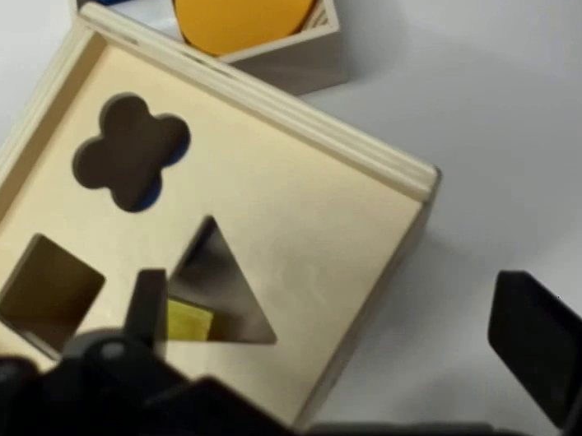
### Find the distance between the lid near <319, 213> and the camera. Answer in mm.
193

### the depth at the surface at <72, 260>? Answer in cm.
23.5

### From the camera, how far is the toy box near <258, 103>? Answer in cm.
19.7

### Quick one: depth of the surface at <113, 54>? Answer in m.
0.217

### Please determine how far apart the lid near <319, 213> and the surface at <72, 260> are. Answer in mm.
107

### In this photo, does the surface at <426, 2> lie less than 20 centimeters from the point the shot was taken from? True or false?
false

